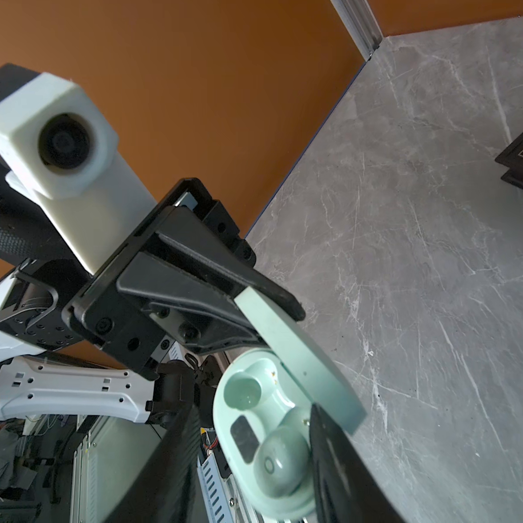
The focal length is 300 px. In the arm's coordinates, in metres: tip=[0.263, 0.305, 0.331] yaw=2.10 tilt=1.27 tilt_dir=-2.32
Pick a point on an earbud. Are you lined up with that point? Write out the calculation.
Earbud: pixel (280, 466)
Spot straight below the gripper: (277, 424)
Error right in the picture ≈ 0.001 m
Error up in the picture ≈ -0.011 m
Picture right, in the arm's axes = (cos(yaw), sin(yaw)) = (cos(2.10), sin(2.10)) = (-0.505, 0.863)
Picture up, in the arm's axes = (-sin(yaw), cos(yaw)) = (-0.863, -0.505)
Move = error right × picture right + error up × picture up = 0.001 × (-0.505, 0.863) + (-0.011) × (-0.863, -0.505) = (0.009, 0.006) m
Target = tip + move = (0.263, 0.305) + (0.009, 0.006) = (0.272, 0.311) m
Distance to move = √(0.009² + 0.006²) = 0.011 m
Lined up (within 0.02 m)? 0.011 < 0.02, so yes
